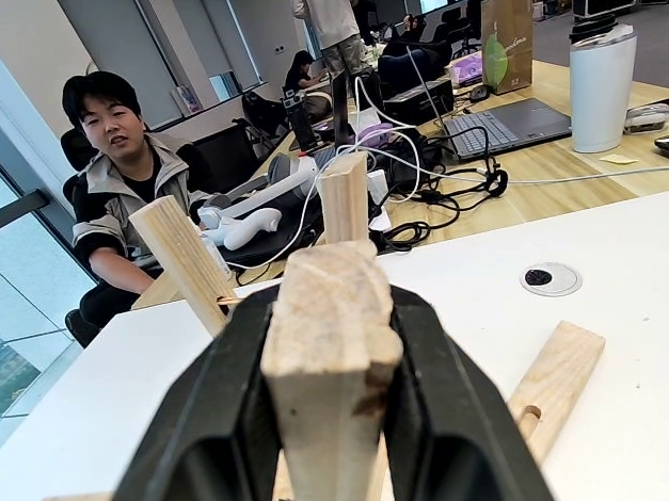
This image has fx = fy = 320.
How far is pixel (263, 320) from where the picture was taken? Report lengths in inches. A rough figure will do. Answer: 3 inches
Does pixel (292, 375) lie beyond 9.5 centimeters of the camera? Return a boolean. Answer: false
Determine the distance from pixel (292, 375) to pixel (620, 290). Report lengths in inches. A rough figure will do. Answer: 15 inches
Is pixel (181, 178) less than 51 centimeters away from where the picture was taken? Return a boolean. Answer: false
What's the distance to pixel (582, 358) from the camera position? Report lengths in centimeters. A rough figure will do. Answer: 26 centimeters
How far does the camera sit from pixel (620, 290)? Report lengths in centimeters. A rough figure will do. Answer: 32 centimeters
